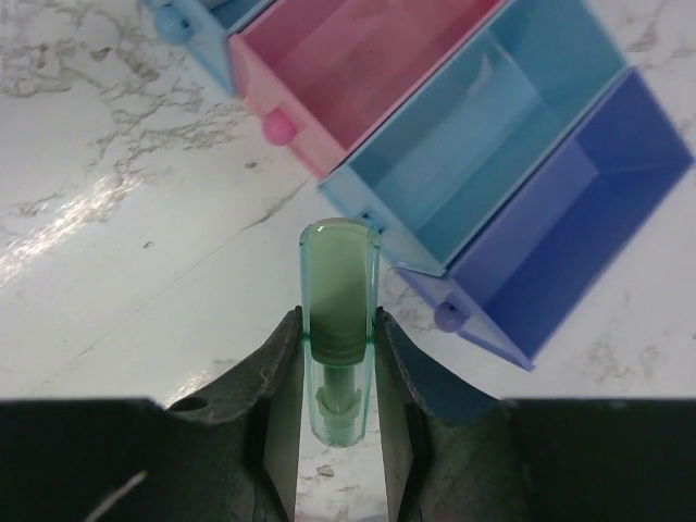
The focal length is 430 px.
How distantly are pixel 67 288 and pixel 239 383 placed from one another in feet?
0.707

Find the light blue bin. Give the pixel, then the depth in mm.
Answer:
[468,141], 293 mm

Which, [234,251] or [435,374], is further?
[234,251]

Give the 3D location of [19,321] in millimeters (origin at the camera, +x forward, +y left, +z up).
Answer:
(242, 189, -34)

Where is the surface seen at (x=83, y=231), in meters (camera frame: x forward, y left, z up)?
(0.247, 0.154, 0.018)

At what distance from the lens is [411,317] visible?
294 millimetres

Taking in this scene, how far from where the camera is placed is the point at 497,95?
0.296 m

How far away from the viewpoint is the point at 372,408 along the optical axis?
0.954ft

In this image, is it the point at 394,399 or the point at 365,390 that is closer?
the point at 394,399

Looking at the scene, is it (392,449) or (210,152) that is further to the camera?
(210,152)

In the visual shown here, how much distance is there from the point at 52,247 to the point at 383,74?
0.228 meters

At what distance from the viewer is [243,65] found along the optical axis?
0.203 meters

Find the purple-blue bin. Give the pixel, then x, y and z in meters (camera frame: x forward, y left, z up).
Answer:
[566, 227], at (0.300, -0.156, 0.024)

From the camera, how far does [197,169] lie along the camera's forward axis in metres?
0.259

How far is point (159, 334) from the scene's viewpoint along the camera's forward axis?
10.20 inches

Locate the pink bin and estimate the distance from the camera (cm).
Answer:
[359,65], 27.3 cm

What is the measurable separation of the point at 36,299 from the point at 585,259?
328 mm

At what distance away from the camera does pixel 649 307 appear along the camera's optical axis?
1.107ft

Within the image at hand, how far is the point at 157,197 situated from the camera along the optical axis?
255mm

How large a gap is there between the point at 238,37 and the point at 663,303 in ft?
1.202
